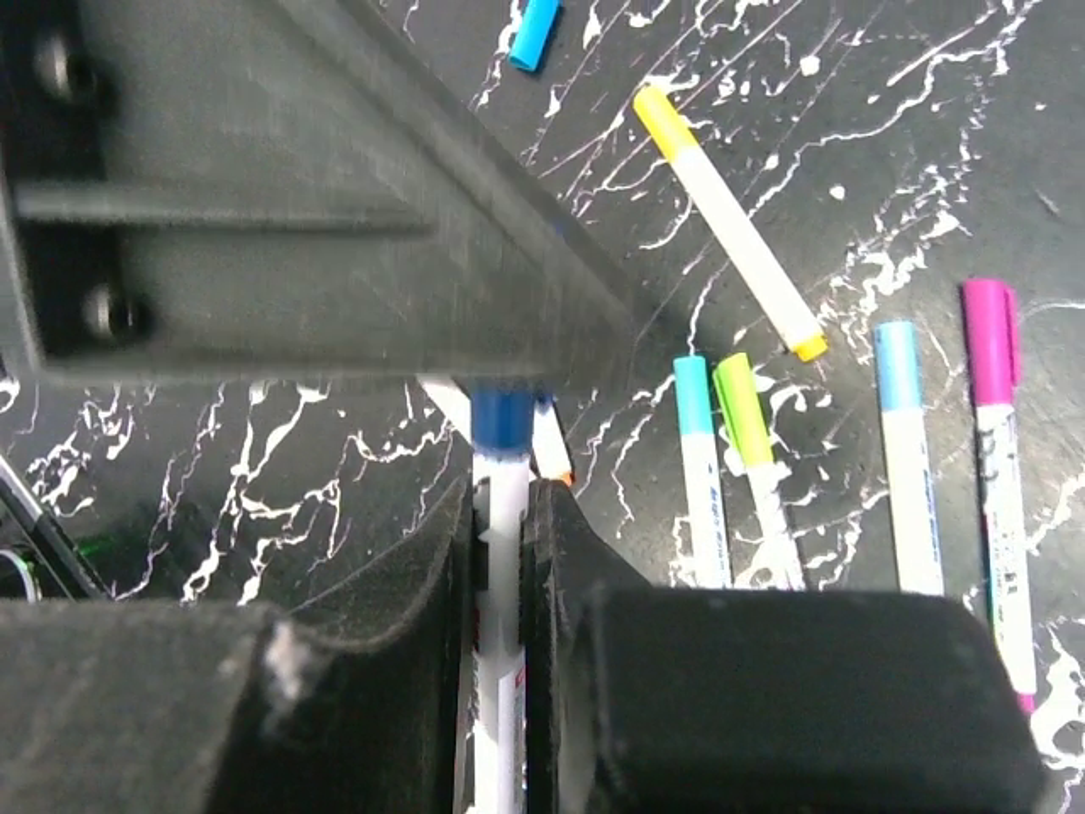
Carrying the yellow cap located at <668, 131> to the blue cap located at <894, 338> means a horizontal move to the right in the frame.
To get the yellow-capped pen located at <736, 233> to the position of the yellow cap located at <668, 131>, move it in camera terms 24 millimetres left, 41 millimetres up and 7 millimetres forward.
With the camera unmoved, the horizontal direction the green cap located at <733, 377> must move in to be centred is left.
The answer for where the yellow cap located at <668, 131> is vertically in the image relative to the green cap located at <733, 377> is up.
Vertical direction in the photo, the blue cap located at <894, 338> to the yellow cap located at <668, 131>: up.
